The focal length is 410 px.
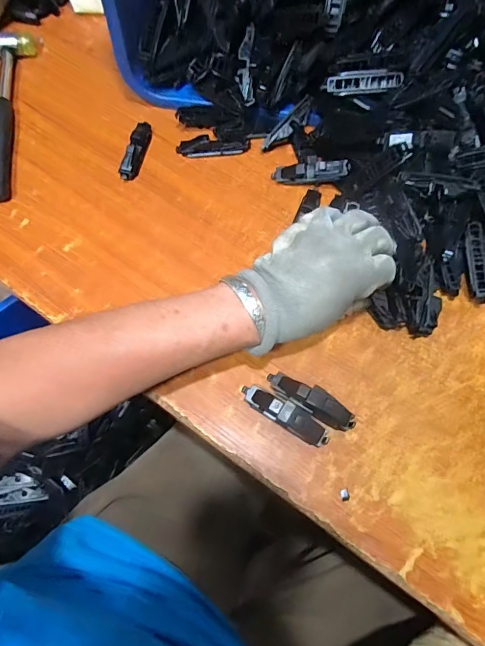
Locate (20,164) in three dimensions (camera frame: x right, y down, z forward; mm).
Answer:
(-245, -175, 453)

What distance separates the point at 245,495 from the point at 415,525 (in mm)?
186

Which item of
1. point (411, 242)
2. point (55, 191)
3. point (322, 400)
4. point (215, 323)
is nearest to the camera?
point (215, 323)

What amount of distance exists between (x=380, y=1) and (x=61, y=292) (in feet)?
1.419

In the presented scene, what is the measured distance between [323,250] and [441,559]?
259mm

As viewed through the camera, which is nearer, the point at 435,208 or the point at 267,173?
the point at 435,208

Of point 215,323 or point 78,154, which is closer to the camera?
point 215,323

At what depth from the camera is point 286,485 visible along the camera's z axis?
34.1 centimetres

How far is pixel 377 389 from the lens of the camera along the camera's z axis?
373 millimetres

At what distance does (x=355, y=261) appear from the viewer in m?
0.320

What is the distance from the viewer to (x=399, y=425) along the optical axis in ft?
1.184

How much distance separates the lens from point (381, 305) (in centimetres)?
38.3

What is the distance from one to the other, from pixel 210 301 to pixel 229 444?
127 mm

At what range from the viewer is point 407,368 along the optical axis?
38.1 cm

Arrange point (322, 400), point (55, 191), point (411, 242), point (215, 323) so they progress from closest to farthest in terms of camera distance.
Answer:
point (215, 323) < point (322, 400) < point (411, 242) < point (55, 191)

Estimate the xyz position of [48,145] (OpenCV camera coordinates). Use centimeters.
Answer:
(-22.2, -20.3, 47.0)

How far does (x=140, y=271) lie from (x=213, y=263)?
7.4 cm

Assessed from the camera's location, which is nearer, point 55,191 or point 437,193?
point 437,193

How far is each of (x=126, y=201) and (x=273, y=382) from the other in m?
0.252

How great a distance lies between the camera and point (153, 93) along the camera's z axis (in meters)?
0.479

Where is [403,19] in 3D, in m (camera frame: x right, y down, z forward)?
(0.166, -0.313, 0.423)

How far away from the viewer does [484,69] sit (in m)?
0.425

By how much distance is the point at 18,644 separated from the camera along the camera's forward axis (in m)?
0.216
